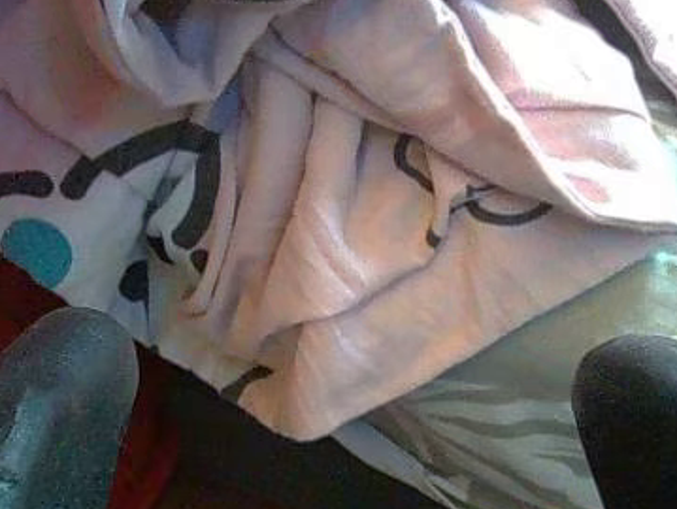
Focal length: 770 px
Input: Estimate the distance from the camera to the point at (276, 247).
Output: 275 millimeters
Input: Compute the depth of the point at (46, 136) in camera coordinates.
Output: 262 millimeters
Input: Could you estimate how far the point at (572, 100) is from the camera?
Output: 275 millimeters
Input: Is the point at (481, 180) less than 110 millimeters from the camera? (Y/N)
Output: N
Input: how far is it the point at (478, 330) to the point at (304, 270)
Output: 69 millimeters
